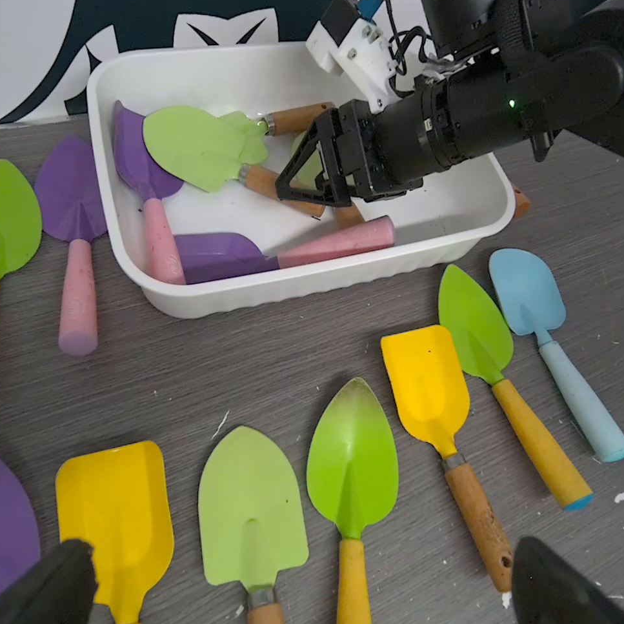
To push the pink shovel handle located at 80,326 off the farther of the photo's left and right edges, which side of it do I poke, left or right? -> left
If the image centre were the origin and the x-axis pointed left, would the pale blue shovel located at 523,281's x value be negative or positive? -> negative
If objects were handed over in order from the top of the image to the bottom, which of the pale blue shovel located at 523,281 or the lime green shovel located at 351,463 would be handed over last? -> the lime green shovel
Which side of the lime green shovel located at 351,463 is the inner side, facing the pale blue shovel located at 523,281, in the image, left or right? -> right
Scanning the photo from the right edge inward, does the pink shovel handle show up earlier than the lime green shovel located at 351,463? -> no
